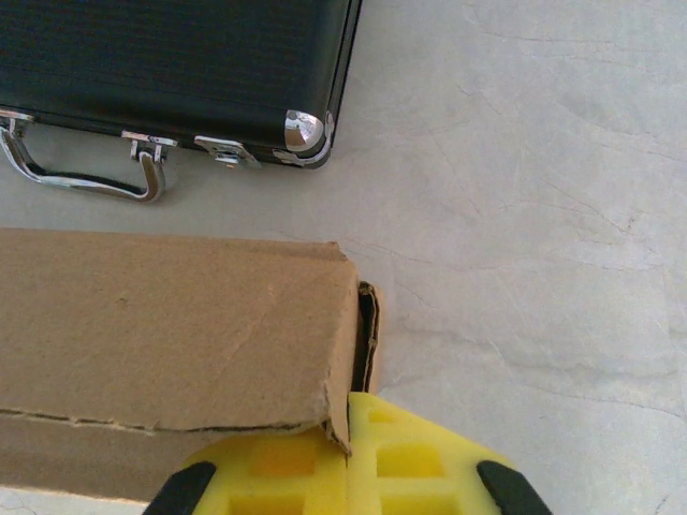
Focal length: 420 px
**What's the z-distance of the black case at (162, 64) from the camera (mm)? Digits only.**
204

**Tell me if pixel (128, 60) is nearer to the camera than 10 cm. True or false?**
false

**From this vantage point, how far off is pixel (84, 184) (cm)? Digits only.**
26.5

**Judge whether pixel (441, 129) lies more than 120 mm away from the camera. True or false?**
true

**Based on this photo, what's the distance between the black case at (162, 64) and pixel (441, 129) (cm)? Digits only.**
15.7

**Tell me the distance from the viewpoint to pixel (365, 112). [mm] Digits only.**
259

